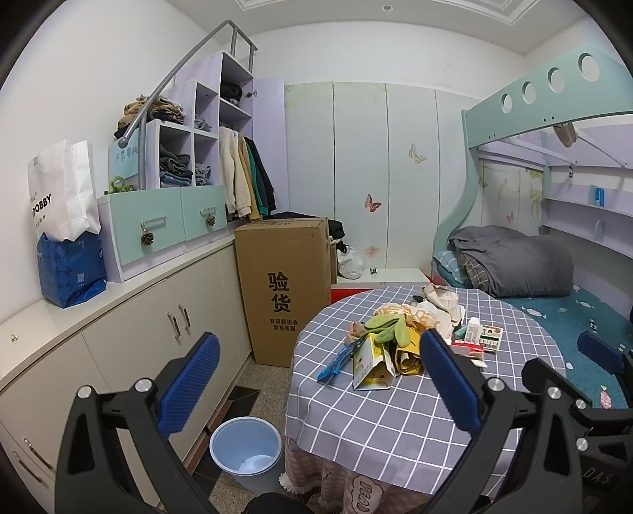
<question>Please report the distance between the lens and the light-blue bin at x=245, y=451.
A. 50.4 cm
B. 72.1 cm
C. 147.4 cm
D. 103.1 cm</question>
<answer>B</answer>
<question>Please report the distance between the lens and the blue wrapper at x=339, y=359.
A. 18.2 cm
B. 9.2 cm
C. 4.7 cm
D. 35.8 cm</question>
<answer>D</answer>
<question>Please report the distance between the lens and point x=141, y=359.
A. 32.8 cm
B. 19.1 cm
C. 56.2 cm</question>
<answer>C</answer>
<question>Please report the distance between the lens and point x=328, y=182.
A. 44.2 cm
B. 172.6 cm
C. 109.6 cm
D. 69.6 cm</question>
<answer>B</answer>
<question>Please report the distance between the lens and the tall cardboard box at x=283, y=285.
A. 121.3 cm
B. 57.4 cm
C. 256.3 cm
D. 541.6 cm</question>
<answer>A</answer>
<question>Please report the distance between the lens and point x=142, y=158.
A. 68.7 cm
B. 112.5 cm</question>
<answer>A</answer>
